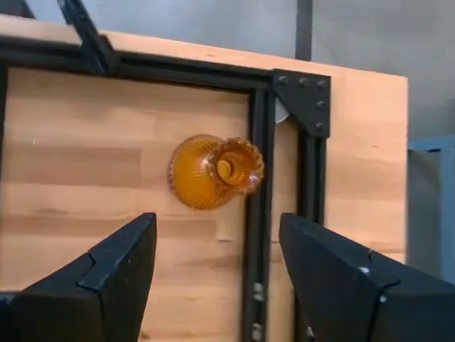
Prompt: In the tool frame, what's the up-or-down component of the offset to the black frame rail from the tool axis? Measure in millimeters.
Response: up: 52

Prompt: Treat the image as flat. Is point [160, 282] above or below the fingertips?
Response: below

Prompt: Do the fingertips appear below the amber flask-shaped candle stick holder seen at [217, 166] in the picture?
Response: yes

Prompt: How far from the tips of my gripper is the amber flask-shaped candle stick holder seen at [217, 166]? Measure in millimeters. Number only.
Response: 105

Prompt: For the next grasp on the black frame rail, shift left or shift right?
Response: left

